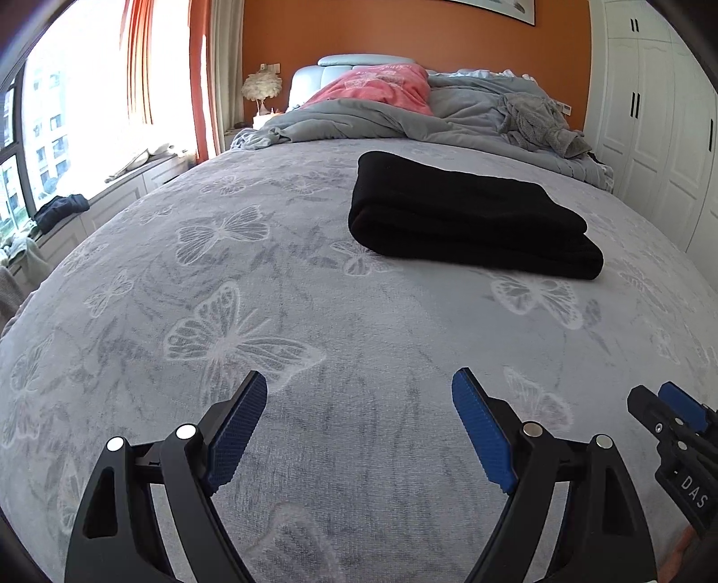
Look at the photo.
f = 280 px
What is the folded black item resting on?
A bed with a grey cover
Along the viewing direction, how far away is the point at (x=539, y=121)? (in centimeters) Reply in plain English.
Measured from the camera, the point at (x=539, y=121) is 87.5 centimetres away.
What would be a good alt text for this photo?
A two-jawed gripper faces a folded black cloth item in a bedroom with an orange wall.
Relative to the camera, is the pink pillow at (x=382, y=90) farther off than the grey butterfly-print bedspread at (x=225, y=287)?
Yes
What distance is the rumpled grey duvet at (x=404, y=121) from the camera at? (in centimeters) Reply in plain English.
Seen from the camera, the rumpled grey duvet at (x=404, y=121) lies at a depth of 85.2 centimetres.
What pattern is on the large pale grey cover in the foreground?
It has a pattern of pale butterflies.
